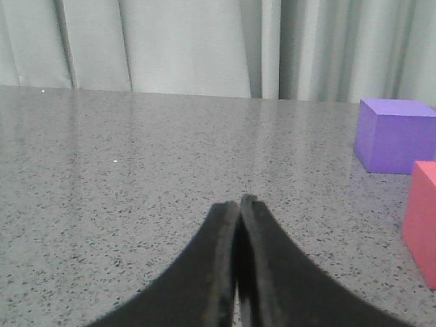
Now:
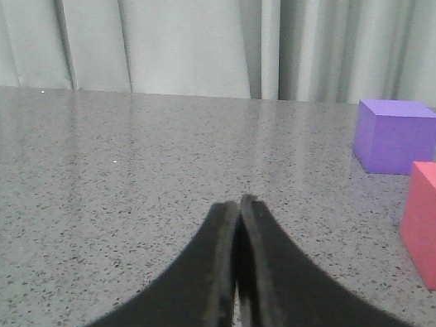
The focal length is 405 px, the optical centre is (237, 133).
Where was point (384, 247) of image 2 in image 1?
[385, 246]
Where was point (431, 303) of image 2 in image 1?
[433, 303]
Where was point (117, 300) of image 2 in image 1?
[118, 300]
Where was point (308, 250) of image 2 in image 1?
[309, 250]
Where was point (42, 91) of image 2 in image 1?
[42, 90]
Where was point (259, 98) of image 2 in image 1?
[259, 97]
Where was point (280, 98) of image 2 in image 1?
[280, 97]
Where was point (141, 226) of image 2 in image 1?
[141, 225]
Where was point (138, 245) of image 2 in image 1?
[139, 244]
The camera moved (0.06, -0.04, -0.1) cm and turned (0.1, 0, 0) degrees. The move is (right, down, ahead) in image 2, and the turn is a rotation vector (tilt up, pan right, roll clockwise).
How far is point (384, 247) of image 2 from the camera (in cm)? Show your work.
In image 1: (385, 246)
Lens distortion: small
Without the rotation = (385, 246) rotated by (-0.1, 0, 0) degrees = (385, 247)
Shift in x = 385 - 384 = 1 px, too small to triangulate
Estimated depth ≈ 28.3 cm
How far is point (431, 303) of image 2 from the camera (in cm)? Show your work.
In image 1: (433, 303)
Lens distortion: small
Without the rotation = (433, 303) rotated by (-0.1, 0, 0) degrees = (433, 304)
Shift in x = 433 - 431 = 2 px, too small to triangulate
Estimated depth ≈ 23.3 cm
